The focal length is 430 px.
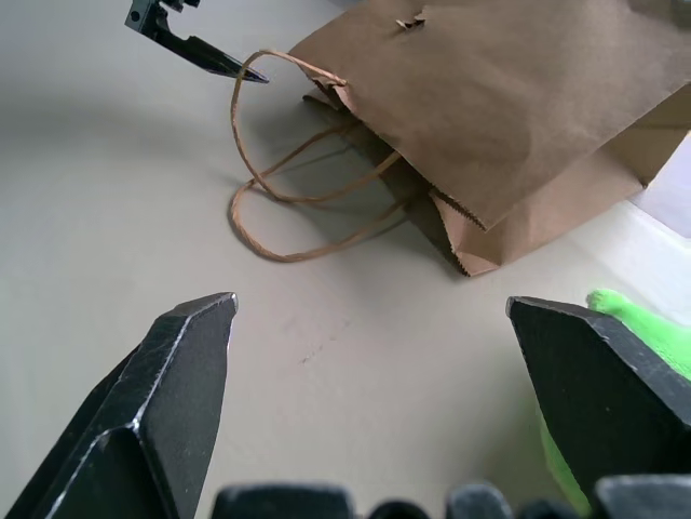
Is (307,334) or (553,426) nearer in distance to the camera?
(553,426)

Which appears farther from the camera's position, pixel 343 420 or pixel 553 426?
pixel 343 420

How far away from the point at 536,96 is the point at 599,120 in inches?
1.16

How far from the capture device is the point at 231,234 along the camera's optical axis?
23.6cm

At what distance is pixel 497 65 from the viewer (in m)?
0.21

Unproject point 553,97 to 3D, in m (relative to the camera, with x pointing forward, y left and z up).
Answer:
(0.191, -0.097, 0.073)

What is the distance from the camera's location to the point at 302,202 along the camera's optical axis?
249mm

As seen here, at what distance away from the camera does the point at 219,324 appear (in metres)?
0.09

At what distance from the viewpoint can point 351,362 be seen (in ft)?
0.60

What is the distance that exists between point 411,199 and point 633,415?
18.7cm

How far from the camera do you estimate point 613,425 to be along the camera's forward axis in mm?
68

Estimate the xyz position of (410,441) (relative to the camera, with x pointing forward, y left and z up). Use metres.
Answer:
(0.160, -0.027, -0.069)

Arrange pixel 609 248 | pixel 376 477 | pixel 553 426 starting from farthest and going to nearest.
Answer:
pixel 609 248 → pixel 376 477 → pixel 553 426

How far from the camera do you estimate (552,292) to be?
0.651 ft

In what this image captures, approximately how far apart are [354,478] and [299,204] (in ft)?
0.49

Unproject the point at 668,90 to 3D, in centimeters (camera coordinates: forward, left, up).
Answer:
(17.7, -13.8, 7.1)

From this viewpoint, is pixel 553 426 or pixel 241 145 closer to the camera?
pixel 553 426

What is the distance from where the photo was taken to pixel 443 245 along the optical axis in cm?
21.9

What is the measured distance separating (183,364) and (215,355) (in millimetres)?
16

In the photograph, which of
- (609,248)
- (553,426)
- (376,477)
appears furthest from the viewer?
(609,248)

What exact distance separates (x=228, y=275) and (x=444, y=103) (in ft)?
0.46

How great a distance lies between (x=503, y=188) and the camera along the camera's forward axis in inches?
7.58

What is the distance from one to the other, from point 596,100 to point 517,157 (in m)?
0.04
